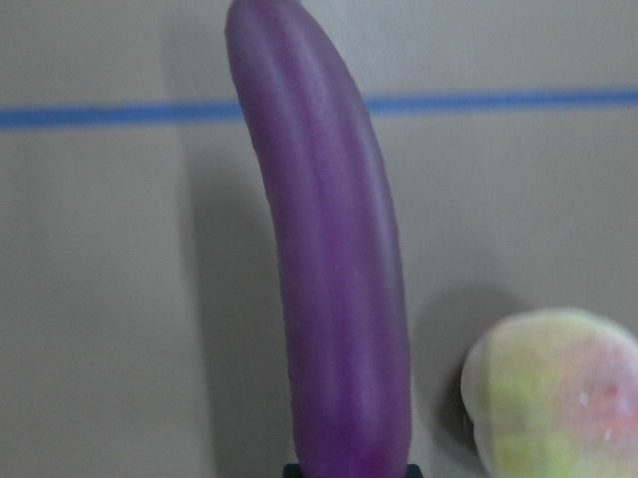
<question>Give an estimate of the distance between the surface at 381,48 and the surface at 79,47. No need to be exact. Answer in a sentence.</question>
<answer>Going straight from the surface at 381,48 to the surface at 79,47 covers 17 centimetres.</answer>
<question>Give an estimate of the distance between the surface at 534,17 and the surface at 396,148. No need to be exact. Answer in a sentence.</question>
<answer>Going straight from the surface at 534,17 to the surface at 396,148 covers 14 centimetres.</answer>
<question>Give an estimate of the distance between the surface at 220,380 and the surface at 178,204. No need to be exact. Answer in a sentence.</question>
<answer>Going straight from the surface at 220,380 to the surface at 178,204 covers 9 centimetres.</answer>
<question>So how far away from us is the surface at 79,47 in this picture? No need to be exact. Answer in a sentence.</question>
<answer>The surface at 79,47 sits 24 centimetres from the camera.</answer>
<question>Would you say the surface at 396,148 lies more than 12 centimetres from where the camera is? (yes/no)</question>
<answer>yes</answer>
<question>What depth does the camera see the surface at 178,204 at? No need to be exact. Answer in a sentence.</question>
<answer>Looking through the camera, the surface at 178,204 is about 24 centimetres away.</answer>
